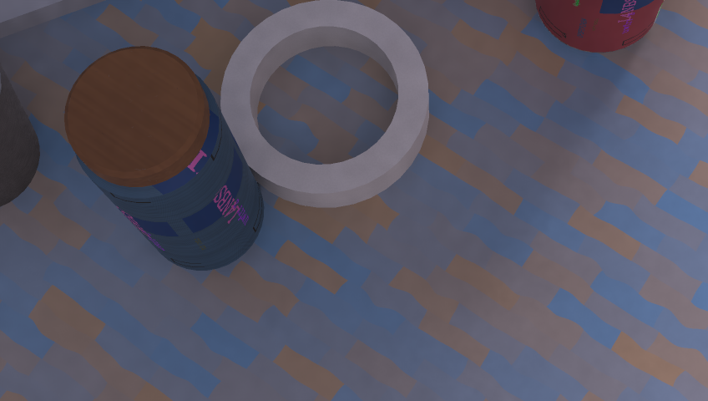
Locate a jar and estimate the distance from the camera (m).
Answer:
(164, 156), 0.435 m

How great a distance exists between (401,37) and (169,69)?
16.7 cm

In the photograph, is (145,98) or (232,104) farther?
(232,104)

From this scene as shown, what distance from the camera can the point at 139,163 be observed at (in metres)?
0.43

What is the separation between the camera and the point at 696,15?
594 mm

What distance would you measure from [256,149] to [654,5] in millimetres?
209

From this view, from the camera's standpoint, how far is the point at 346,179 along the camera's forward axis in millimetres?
556

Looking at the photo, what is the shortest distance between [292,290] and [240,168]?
8.6 centimetres

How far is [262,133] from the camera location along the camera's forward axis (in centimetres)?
59.3

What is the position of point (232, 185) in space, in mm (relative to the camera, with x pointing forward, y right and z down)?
(498, -54, -6)

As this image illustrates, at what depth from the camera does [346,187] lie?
1.820ft

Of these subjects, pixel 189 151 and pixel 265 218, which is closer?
pixel 189 151

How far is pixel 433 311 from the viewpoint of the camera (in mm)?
557

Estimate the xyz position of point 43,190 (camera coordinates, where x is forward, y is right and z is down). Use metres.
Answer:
(0.592, -0.164, -0.005)

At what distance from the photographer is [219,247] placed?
53.8cm

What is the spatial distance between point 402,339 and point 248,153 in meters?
0.12

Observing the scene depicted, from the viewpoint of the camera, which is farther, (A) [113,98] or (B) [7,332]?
(B) [7,332]

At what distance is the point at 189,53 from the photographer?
24.02 inches
